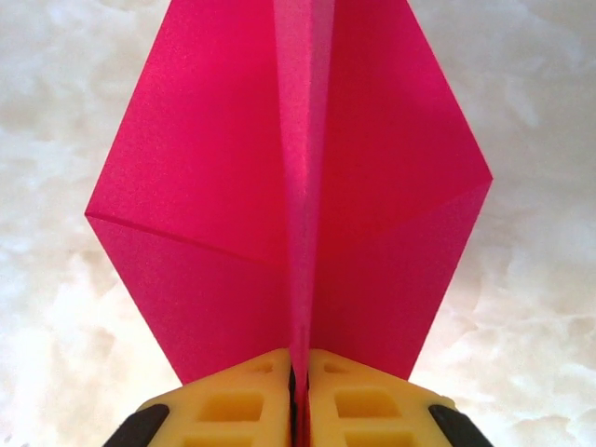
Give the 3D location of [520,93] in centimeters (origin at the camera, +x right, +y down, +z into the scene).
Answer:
(8.4, -5.1, 13.7)

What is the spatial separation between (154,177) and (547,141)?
0.456ft

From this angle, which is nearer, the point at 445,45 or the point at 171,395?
the point at 171,395

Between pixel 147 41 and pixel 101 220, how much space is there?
10.4cm

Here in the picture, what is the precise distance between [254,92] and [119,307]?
0.12 m

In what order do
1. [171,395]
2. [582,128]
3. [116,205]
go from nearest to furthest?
[171,395], [116,205], [582,128]

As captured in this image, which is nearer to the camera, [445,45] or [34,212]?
[445,45]

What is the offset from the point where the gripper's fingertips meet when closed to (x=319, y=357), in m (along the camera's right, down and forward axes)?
(0.004, -0.006, -0.011)

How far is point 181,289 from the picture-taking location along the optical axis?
0.10 m

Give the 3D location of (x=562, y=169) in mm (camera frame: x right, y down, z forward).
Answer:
(99, -22, 137)

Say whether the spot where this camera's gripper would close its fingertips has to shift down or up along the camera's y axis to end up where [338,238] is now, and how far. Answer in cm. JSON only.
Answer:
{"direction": "up", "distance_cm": 3.2}

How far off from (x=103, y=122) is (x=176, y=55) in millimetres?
85

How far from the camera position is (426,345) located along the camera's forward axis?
14.7 centimetres

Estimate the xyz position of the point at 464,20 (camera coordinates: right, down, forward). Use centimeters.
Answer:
(6.4, -7.9, 13.9)

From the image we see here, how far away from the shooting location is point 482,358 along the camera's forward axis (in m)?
0.14

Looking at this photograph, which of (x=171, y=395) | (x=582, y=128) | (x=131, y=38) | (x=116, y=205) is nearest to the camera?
(x=171, y=395)

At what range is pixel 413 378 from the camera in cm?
14.9

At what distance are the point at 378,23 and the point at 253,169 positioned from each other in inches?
2.12

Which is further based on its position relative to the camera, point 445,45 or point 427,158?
point 445,45

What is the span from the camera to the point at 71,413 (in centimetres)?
17.3

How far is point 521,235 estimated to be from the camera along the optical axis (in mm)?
140

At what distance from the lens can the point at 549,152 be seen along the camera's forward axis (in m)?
0.14

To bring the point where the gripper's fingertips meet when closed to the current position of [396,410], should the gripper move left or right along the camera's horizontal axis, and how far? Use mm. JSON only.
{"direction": "right", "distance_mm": 17}

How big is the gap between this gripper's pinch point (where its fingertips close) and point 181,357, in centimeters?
3.5

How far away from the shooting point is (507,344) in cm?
14.3

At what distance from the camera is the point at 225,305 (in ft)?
0.32
